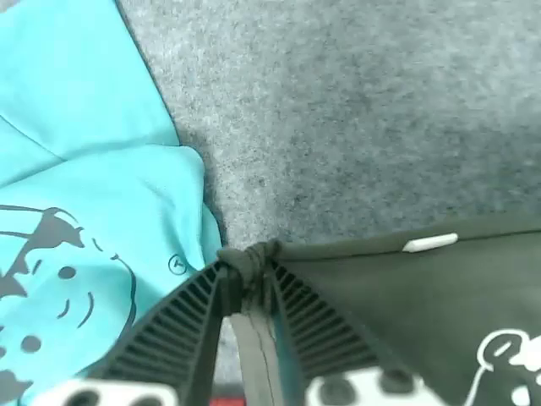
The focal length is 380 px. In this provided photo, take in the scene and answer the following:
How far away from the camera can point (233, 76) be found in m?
0.199

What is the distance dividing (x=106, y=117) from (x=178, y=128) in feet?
0.132

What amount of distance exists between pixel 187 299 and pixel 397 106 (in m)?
0.144

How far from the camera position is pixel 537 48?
7.13 inches

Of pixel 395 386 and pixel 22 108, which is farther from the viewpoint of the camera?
pixel 22 108

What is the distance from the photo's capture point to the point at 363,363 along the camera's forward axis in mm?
82

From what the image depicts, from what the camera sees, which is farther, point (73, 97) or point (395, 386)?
point (73, 97)

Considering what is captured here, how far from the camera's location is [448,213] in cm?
20.4

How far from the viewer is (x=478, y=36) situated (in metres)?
0.182

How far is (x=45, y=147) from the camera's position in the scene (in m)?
0.215

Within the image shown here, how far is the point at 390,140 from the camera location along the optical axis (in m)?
0.198

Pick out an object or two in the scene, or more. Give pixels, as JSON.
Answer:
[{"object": "small white label", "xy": [430, 243]}]

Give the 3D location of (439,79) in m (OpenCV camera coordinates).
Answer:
(0.086, -0.058, 0.187)

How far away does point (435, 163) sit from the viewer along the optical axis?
19.9 cm

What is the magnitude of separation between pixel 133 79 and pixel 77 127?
0.041m

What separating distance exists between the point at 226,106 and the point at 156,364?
0.145m

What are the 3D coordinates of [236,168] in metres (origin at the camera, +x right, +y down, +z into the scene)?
(-0.014, -0.017, 0.208)
